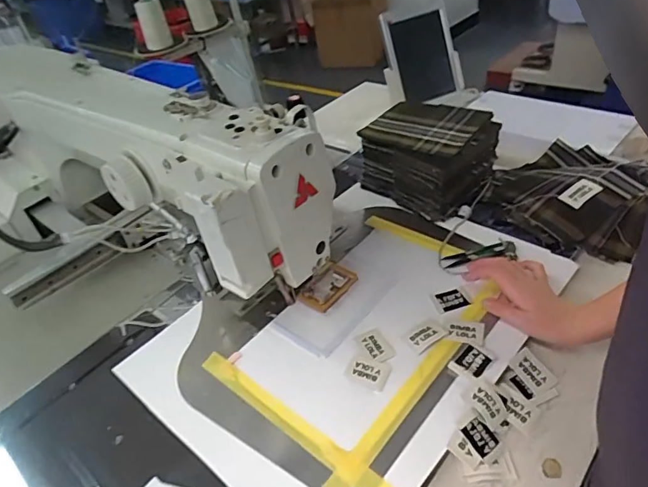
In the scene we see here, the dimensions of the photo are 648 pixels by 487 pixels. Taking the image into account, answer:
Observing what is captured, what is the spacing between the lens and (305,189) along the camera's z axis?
510mm

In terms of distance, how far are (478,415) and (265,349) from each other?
261mm

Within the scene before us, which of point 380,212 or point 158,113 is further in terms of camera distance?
point 380,212

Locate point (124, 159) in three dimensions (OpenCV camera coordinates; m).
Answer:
(-0.244, -0.103, 0.588)

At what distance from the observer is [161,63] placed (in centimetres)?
180.5

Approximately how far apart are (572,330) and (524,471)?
0.521 feet

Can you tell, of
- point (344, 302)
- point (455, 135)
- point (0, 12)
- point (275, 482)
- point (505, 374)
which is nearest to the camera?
point (275, 482)

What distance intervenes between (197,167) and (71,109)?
0.935ft

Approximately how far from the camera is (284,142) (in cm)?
48.9

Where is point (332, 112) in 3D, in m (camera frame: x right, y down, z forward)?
(0.022, -0.324, 1.190)

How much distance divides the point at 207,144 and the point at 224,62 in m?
0.844

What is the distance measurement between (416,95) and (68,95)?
2.197 ft

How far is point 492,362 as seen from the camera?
0.548 m

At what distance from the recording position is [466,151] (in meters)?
0.723

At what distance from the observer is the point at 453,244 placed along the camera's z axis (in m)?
0.713

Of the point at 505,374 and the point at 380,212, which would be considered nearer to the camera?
the point at 505,374

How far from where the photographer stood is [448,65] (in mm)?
1057

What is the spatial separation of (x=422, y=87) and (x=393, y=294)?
1.867ft

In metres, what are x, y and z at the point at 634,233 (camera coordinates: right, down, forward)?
(0.429, -0.014, 0.667)

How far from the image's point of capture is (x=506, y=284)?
60.7 centimetres

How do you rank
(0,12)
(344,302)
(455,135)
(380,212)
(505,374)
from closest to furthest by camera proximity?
1. (505,374)
2. (344,302)
3. (455,135)
4. (380,212)
5. (0,12)

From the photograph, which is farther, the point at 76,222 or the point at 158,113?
the point at 76,222

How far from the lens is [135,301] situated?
798 millimetres
